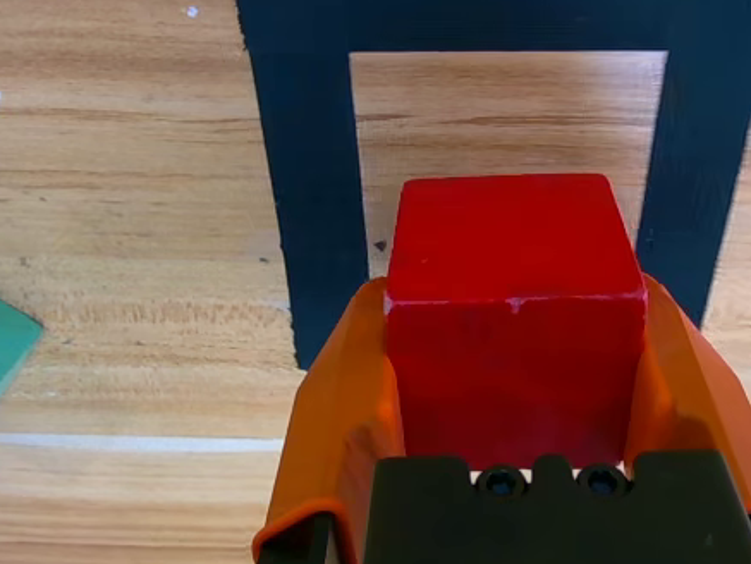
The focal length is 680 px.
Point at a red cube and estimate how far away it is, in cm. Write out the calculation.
Pixel: (512, 308)
Edge pixels: (386, 325), (644, 318)
Size in pixels = sqrt((644 - 386)**2 + (325 - 318)**2) = 258 px
Physical size ~ 4.0 cm
Depth = focal length * physical size / size in pixels = 680 * 4.0 / 258 = 10.5 cm
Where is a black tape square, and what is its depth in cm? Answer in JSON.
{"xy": [306, 136], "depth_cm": 14.3}
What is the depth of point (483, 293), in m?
0.11
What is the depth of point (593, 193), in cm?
12.5
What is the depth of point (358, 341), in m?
0.12
